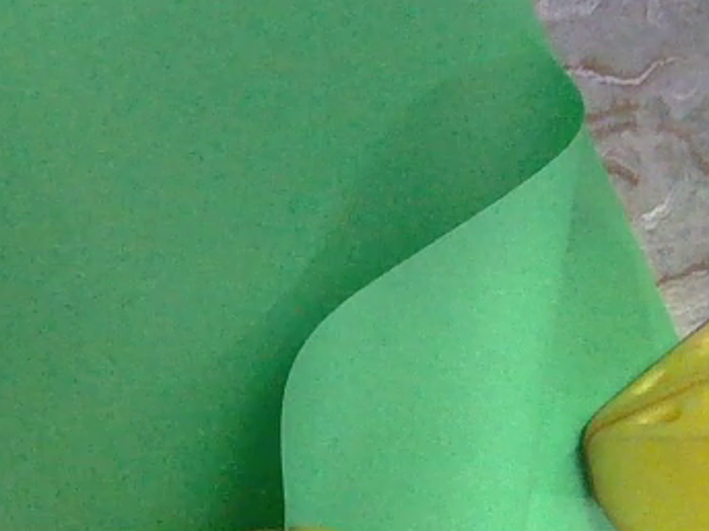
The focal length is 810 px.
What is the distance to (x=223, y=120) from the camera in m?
0.095

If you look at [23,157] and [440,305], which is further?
[440,305]

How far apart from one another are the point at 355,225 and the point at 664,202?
0.201ft

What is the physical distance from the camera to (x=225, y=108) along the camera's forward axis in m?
0.095

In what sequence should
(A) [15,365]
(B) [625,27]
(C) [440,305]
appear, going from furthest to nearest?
(B) [625,27]
(C) [440,305]
(A) [15,365]

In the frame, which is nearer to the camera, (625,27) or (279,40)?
(279,40)

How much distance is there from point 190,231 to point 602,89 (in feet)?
0.237

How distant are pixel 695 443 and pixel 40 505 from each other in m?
0.080

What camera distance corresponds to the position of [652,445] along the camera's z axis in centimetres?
11.4

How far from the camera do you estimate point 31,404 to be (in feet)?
0.278

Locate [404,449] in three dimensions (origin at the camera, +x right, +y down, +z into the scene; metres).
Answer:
(0.006, 0.023, 0.104)

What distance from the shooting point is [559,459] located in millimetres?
125

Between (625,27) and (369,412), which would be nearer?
(369,412)

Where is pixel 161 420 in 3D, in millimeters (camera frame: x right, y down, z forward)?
(-22, 18, 91)

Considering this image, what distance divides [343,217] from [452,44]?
2.9 centimetres

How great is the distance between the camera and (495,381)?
4.43 inches

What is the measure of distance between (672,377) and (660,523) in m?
0.023

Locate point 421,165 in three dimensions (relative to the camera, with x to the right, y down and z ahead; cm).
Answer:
(0.9, -1.3, 10.9)

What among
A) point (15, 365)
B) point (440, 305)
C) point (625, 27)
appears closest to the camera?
point (15, 365)

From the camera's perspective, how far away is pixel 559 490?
124mm

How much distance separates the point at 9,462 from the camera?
8.4 cm

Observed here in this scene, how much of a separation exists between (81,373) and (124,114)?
0.030 metres

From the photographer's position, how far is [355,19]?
10.4cm
